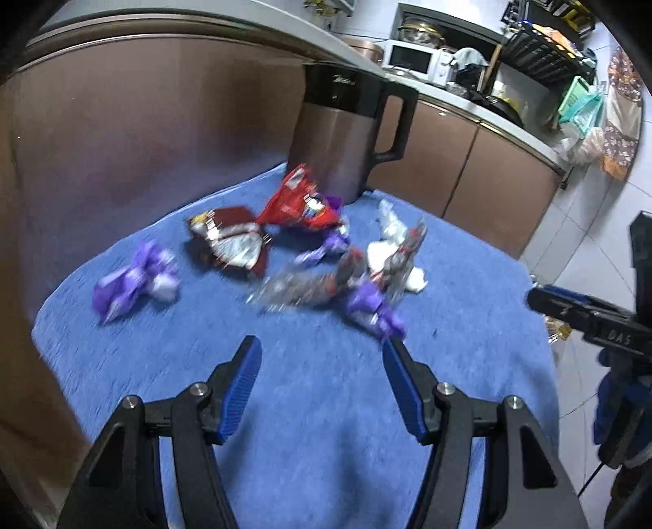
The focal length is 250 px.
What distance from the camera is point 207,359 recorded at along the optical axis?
177 mm

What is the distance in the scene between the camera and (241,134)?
37.3 centimetres

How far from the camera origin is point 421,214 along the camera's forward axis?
1.566 feet

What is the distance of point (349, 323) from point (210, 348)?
5.04 inches

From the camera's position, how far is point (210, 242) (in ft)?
0.785

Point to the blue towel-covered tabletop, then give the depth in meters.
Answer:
(326, 448), 0.144 meters

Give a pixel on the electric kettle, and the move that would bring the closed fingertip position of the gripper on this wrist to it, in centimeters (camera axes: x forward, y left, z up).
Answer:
[346,134], offset (21.7, -3.9, 25.2)

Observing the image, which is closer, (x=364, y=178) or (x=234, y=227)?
(x=234, y=227)

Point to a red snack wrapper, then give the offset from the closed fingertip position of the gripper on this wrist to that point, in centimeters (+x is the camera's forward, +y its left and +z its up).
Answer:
[299, 203], offset (15.0, 2.6, 11.6)

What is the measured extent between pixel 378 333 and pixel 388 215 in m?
0.218

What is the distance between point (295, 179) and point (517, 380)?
35.5cm

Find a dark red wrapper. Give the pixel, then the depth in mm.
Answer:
(232, 239), 258 mm

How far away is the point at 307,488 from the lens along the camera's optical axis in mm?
119

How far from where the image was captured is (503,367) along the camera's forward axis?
21.6cm

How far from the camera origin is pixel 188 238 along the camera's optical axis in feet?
0.922

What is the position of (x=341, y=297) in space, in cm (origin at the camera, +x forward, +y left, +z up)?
(24.8, -1.9, -2.3)

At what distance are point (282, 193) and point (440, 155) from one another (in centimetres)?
93.2

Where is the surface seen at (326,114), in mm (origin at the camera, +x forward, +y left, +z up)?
(328, -6, 243)

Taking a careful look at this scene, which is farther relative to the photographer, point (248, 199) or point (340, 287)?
point (248, 199)

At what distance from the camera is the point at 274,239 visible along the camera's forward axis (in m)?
0.310
